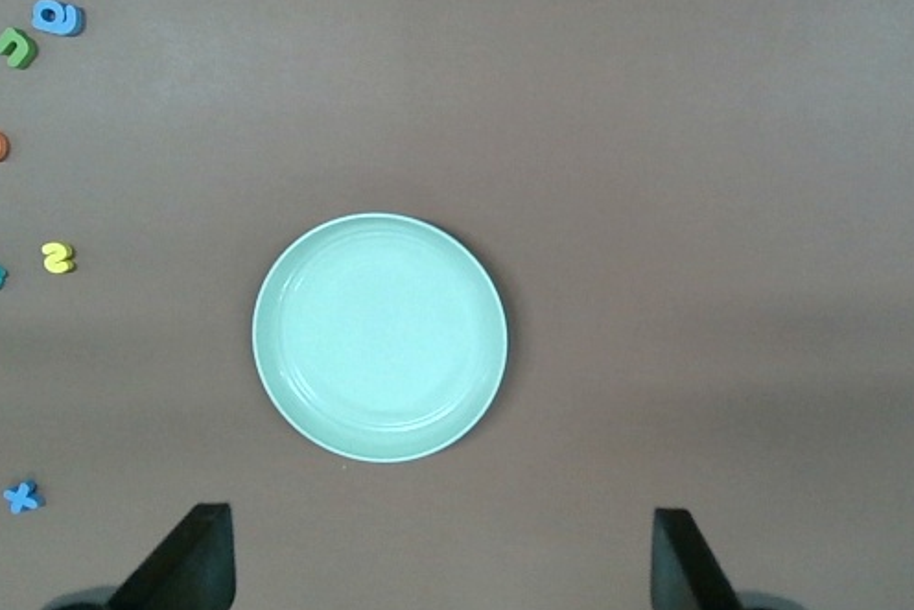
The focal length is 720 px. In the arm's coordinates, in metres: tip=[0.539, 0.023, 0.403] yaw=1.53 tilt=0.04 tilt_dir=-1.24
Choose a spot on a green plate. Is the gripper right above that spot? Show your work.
Green plate: pixel (378, 338)
Spot straight below the gripper: (497, 272)
Error right in the image ≈ -0.097 m
Error up in the image ≈ -0.052 m
Image right, in the arm's axes = (cos(yaw), sin(yaw)) = (cos(1.53), sin(1.53)) = (0.041, 0.999)
Image up, in the arm's axes = (-sin(yaw), cos(yaw)) = (-0.999, 0.041)
Move = error right × image right + error up × image up = -0.097 × (0.041, 0.999) + (-0.052) × (-0.999, 0.041) = (0.048, -0.099) m
New position = tip + move = (0.539, 0.023) + (0.048, -0.099) = (0.587, -0.076) m
Length of the move = √(0.048² + (-0.099)²) = 0.110 m
Lined up (within 0.02 m)? 0.110 ≥ 0.02, so no
